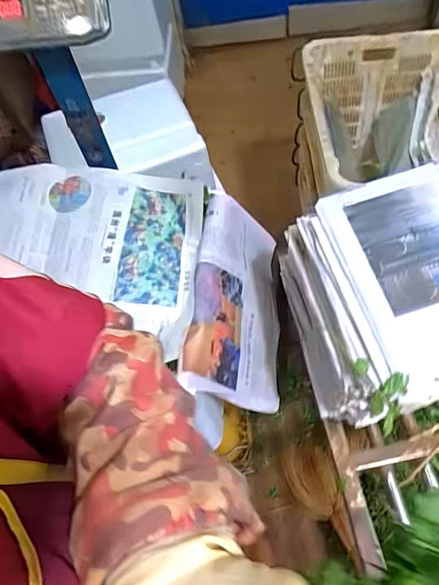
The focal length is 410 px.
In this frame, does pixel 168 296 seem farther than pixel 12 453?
Yes

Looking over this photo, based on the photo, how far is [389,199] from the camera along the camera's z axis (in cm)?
56.3

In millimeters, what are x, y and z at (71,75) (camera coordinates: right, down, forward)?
(-246, -359, 814)

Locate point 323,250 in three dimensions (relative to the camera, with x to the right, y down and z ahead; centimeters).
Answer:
(14.2, -5.1, 55.5)

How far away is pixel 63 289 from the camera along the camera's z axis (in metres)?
0.324

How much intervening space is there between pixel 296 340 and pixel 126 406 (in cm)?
91.5

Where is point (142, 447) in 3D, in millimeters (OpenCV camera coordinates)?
(-44, 93, 234)

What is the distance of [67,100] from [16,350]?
721 mm

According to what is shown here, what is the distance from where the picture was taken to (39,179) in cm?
80.8

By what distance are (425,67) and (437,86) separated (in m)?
0.091

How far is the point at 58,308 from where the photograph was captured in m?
0.303

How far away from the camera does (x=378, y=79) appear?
1.379m

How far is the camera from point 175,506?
0.189 m

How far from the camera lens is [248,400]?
2.257 ft

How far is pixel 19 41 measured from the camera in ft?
2.511

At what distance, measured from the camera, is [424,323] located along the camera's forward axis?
1.522ft

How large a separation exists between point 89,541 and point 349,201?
518mm

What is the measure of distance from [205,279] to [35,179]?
36.9 cm

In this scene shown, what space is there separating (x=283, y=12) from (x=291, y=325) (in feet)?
6.829

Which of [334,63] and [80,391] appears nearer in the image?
[80,391]

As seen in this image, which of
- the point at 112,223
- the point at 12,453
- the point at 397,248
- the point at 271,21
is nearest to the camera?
the point at 12,453

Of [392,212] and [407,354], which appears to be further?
[392,212]

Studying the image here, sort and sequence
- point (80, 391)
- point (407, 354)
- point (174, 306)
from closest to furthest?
point (80, 391), point (407, 354), point (174, 306)
